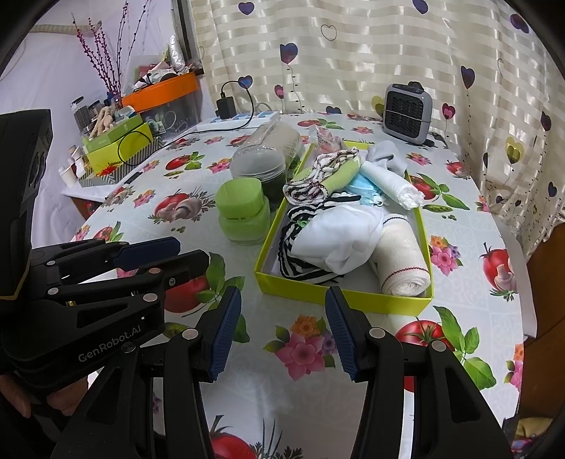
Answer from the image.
| the lime-green box @ (370, 302) camera range | 159 millimetres |
| camera distance difference the spot at (436, 108) vs the spot at (211, 376) | 358 millimetres |
| depth to the green cloth @ (339, 177) | 217 millimetres |
| the white cloth @ (339, 235) depth from viewpoint | 156 millimetres |
| the white roll @ (392, 185) observed depth | 202 millimetres |
